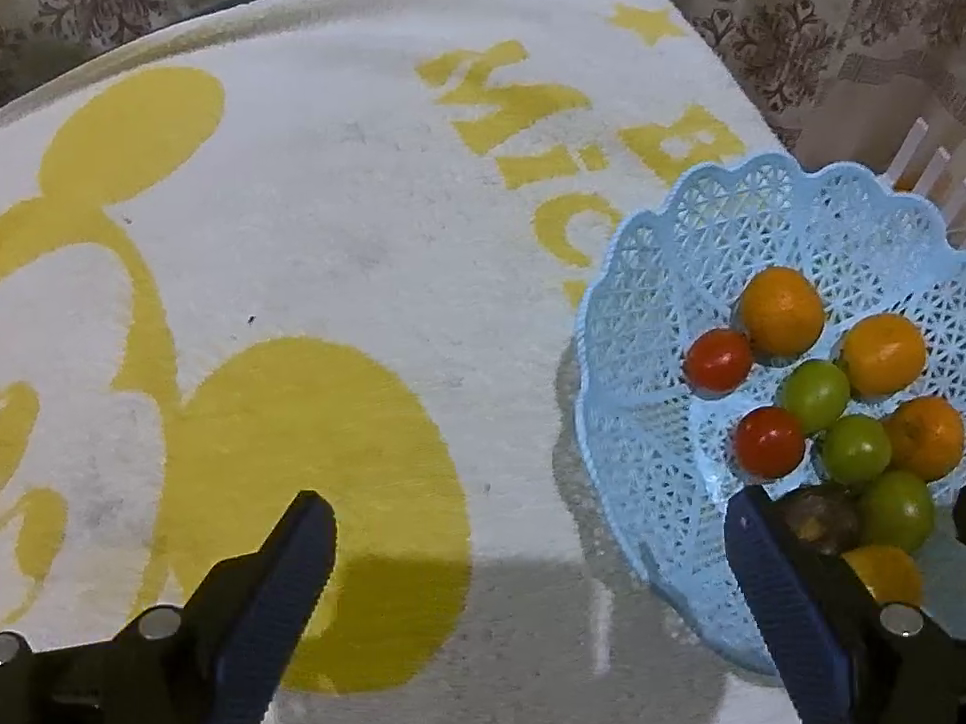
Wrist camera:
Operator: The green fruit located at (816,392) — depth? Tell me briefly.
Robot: The camera is separated from the green fruit located at (816,392) by 8.8in.
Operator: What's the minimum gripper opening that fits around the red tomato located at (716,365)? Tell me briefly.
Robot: The red tomato located at (716,365) is roughly 1.1in across.
